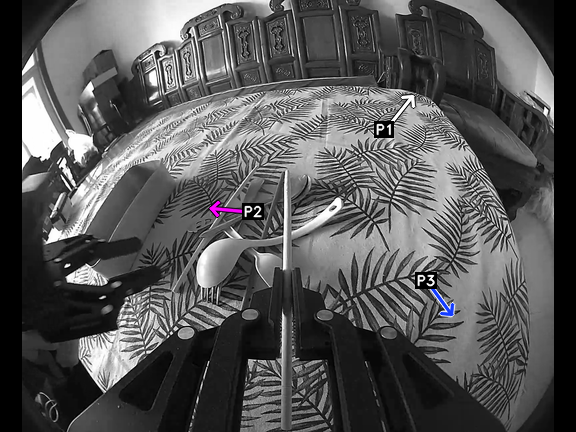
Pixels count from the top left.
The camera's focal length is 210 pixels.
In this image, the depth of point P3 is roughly 130 millimetres.
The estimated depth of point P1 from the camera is 413 millimetres.
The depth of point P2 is 265 millimetres.
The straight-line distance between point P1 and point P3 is 566 millimetres.
